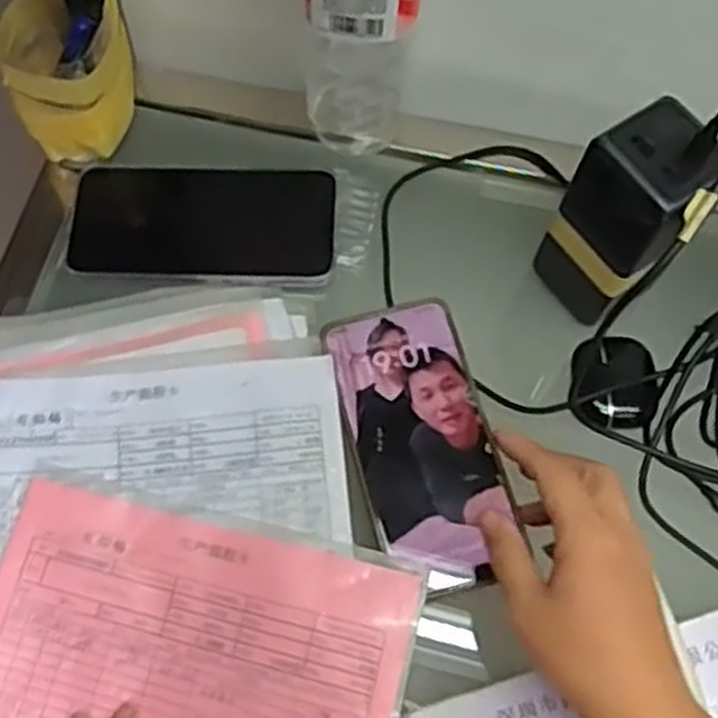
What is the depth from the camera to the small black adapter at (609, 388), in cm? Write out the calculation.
Opposite edges: (614, 336), (615, 429)
Real size parallel to the image plane ≈ 5.2 cm
Size in the image = √((615 − 614)² + (429 − 336)²) = 93 px
Focal length ≈ 870 px
Distance from the camera = focal length × real size / size in the image = 870 × 5.2 / 93 = 48.6 cm
